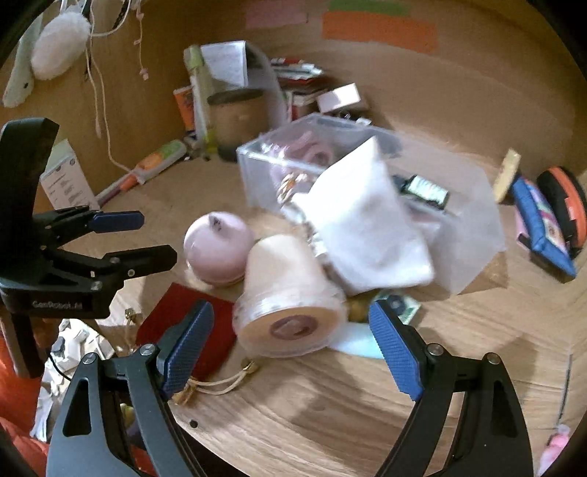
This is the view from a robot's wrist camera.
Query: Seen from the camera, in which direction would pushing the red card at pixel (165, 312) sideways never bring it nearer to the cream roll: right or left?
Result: left
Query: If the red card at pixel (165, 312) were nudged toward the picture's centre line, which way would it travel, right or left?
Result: right
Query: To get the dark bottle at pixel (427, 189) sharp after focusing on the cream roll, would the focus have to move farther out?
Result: yes
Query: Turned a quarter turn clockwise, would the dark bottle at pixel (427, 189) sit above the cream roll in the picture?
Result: no
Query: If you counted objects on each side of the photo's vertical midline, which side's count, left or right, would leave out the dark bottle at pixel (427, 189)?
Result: left
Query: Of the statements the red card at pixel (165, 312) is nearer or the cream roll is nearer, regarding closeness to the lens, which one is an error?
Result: the red card is nearer
